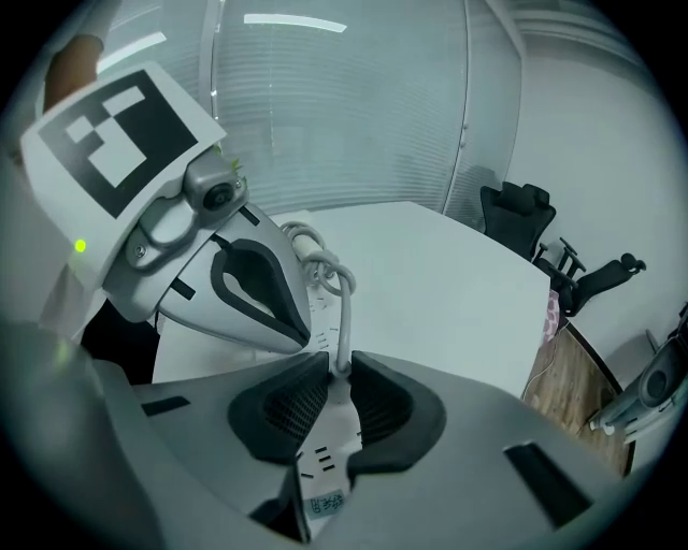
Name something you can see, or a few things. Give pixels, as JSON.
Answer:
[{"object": "plug", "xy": [340, 371]}]

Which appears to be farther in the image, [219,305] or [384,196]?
[384,196]

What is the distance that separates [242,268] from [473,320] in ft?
0.947

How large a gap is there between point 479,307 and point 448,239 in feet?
0.791

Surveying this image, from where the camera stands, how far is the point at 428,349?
0.167m

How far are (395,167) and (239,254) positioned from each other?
27.99 inches

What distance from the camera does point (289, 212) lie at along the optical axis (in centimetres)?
51.4

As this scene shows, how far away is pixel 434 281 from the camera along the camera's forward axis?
25.7 cm

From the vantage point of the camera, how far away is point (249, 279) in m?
0.125

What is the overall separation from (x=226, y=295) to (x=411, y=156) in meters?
0.813

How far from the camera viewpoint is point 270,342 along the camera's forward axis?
0.325 feet

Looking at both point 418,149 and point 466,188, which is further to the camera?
point 466,188

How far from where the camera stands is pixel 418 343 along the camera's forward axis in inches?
6.87

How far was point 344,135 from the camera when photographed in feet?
1.470

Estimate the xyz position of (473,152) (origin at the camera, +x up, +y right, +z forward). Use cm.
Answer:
(76.2, 82.5, 72.8)

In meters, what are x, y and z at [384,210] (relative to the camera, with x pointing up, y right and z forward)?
(0.217, 0.142, 0.546)

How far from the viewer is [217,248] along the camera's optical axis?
0.270ft

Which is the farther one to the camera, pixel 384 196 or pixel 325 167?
pixel 384 196
